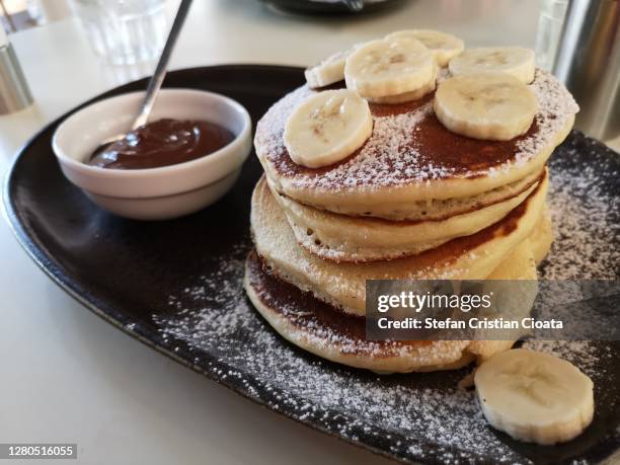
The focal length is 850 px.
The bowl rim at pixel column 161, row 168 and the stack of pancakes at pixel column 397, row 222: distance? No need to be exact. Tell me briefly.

Looks like 4 in.

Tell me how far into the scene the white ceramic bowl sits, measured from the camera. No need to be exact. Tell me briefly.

It's about 13 in away.

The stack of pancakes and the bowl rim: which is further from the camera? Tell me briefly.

That would be the bowl rim.

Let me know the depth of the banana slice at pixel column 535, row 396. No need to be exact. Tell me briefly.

That's 10 in.

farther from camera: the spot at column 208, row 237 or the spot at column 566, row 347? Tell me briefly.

I think the spot at column 208, row 237.

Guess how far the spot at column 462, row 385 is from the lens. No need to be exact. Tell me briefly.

10 in, roughly.

